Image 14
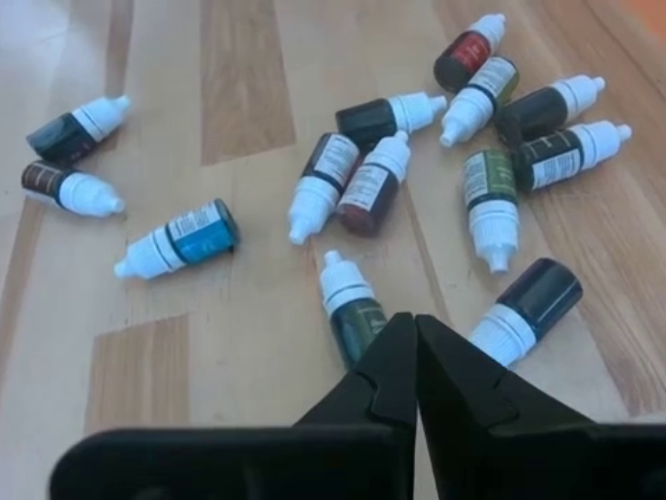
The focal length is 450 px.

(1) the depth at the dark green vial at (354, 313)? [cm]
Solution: About 14.7 cm.
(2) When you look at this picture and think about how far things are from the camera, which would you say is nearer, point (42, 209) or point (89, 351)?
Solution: Point (89, 351).
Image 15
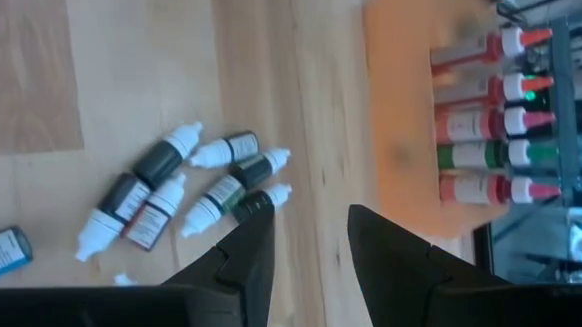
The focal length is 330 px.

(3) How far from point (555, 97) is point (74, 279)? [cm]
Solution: About 298.8 cm.
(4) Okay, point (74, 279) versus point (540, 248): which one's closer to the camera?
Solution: Point (74, 279).
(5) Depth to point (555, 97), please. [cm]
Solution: About 233.5 cm.
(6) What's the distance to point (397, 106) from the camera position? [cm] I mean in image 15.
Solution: About 31.1 cm.
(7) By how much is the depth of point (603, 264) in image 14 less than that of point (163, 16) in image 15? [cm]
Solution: 4.6 cm.
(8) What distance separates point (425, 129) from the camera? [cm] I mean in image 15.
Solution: About 29.2 cm.
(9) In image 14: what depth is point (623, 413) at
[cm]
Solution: About 13.0 cm.
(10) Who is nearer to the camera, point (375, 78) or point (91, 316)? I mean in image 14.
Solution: Point (91, 316).
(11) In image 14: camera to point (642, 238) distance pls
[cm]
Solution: About 15.7 cm.
